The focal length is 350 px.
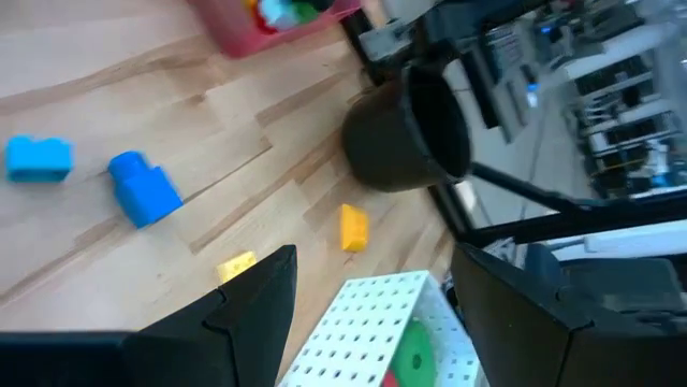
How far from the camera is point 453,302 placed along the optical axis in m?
0.634

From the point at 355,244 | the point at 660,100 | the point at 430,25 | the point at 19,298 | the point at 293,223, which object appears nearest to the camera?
the point at 19,298

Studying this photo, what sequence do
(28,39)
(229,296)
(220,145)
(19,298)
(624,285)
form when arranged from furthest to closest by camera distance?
1. (624,285)
2. (220,145)
3. (28,39)
4. (19,298)
5. (229,296)

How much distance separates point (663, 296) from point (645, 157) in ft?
11.054

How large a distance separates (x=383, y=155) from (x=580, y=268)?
2.409m

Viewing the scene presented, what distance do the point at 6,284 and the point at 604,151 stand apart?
18.937 feet

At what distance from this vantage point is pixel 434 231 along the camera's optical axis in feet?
2.148

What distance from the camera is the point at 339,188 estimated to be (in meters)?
0.488

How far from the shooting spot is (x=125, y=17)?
324mm

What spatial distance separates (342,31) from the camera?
592 mm

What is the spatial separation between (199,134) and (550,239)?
1.887ft

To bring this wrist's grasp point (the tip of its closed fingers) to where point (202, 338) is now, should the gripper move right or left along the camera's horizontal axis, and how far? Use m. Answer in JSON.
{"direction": "left", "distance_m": 0.033}

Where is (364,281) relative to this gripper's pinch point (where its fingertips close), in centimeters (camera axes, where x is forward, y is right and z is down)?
(31.5, 1.2, 8.4)

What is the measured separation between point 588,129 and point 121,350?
5.735 meters

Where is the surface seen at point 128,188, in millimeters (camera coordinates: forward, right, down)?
(264, -167, -6)

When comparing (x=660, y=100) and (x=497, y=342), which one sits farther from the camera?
(x=660, y=100)

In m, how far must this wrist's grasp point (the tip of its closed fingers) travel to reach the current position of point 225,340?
0.061

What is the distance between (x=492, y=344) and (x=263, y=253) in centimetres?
31.6

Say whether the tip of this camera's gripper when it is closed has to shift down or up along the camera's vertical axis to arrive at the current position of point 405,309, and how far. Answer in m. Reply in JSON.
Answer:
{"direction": "down", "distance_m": 0.090}

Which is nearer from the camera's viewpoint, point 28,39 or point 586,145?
point 28,39

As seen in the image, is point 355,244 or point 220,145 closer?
point 220,145

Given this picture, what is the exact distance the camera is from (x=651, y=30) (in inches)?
153.84

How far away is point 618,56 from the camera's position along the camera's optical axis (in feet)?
13.654

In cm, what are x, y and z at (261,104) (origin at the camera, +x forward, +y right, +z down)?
(42.1, -10.3, -11.1)

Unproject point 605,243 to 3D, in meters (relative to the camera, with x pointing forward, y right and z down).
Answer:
(2.218, 1.673, 0.301)

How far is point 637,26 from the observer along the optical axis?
12.995 ft

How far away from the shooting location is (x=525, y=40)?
1.320 meters
